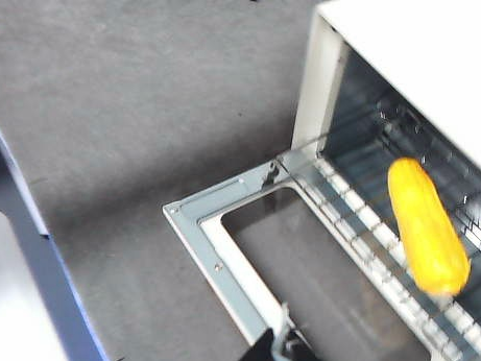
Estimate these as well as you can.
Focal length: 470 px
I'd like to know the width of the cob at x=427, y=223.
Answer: approximately 1.6 in
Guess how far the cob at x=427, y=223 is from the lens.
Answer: approximately 14.9 in
